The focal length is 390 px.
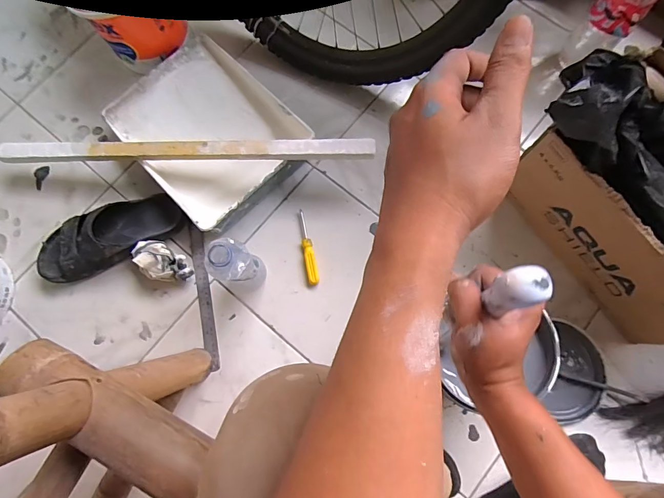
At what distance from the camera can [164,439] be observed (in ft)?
1.28

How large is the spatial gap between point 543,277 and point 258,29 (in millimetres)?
781

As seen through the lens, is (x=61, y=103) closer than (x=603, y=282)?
No

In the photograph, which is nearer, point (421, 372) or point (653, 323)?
point (421, 372)

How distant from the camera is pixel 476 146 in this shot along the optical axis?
7.93 inches

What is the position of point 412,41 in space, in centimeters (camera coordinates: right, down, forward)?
(14.7, -38.1, 71.7)

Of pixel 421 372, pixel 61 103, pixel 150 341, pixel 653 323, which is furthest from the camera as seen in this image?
pixel 61 103

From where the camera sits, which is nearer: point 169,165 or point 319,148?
point 319,148

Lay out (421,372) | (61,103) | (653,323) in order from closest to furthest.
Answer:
(421,372), (653,323), (61,103)

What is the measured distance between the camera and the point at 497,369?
321 mm

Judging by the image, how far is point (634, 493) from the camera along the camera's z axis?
456 millimetres

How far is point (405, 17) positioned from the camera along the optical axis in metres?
0.70

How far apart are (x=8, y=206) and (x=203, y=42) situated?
1.708ft

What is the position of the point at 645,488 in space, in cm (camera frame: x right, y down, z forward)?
(36.7, 28.0, 45.7)

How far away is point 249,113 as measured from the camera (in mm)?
811

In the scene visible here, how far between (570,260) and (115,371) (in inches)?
29.29

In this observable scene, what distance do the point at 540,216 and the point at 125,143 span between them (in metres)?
0.79

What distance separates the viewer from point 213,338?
73.9 centimetres

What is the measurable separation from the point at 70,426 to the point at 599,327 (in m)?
0.83

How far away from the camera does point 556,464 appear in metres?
0.29

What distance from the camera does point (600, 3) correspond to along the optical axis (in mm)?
687

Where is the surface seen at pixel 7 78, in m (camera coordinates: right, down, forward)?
(-0.699, -0.368, 0.841)

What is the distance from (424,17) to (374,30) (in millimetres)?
99
